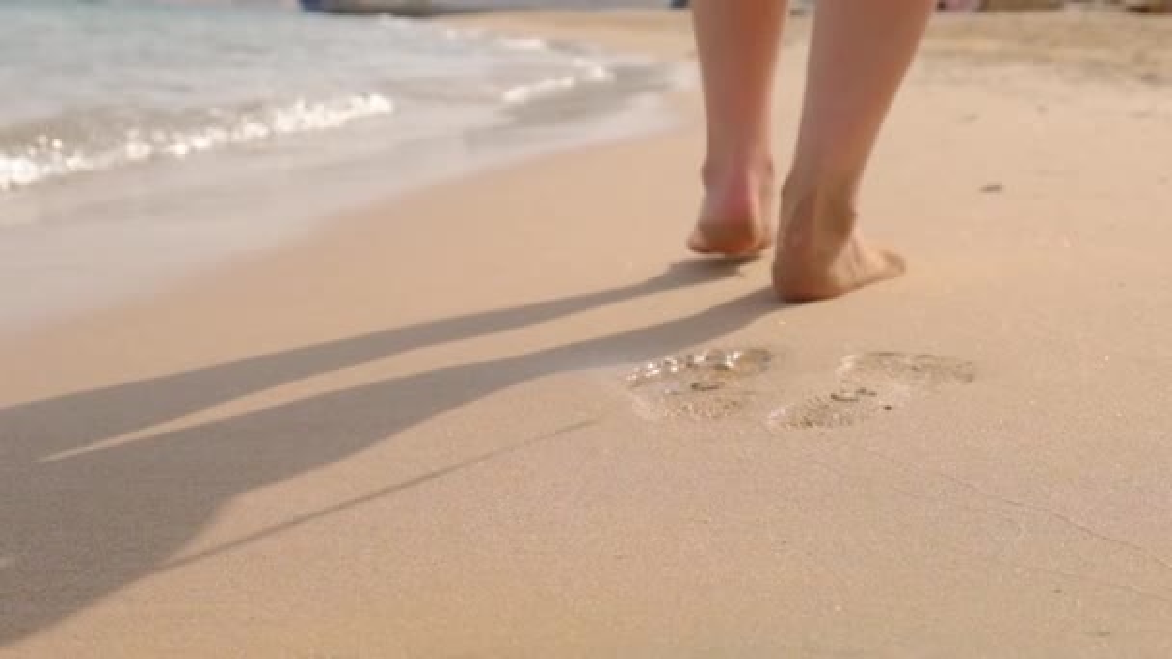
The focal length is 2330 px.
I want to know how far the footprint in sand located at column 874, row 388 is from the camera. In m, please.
About 1.83m
